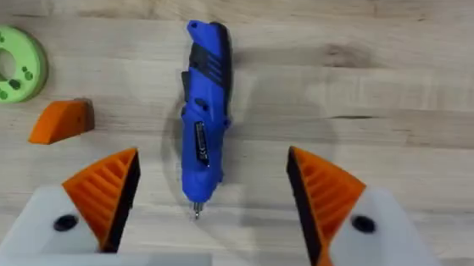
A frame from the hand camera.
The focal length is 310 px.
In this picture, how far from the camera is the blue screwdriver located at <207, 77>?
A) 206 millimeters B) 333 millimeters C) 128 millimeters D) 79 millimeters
B) 333 millimeters
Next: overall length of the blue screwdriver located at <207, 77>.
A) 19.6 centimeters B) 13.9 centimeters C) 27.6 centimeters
A) 19.6 centimeters
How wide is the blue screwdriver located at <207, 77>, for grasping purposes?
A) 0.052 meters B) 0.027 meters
A) 0.052 meters
